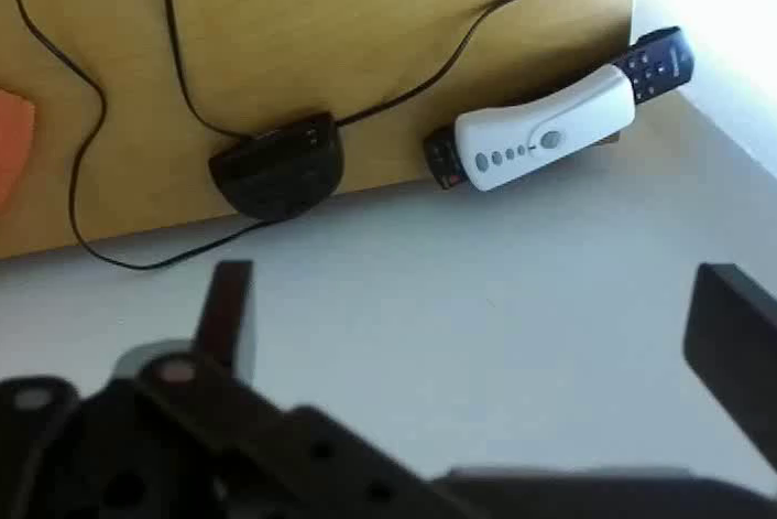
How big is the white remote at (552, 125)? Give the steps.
Physical span: about 13.6 cm
Opposite edges: (461, 157), (634, 97)
Span in pixels = sqrt((634 - 461)^2 + (157 - 97)^2) = 183 px
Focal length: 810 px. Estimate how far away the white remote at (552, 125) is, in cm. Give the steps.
Distance = focal length * physical span / span in pixels = 810 * 13.6 / 183 = 60.2 cm
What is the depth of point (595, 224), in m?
0.638
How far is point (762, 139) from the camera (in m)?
0.675
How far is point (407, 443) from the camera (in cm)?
51.7
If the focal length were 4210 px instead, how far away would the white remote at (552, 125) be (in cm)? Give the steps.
Distance = focal length * physical span / span in pixels = 4210 * 13.6 / 183 = 312.9 cm
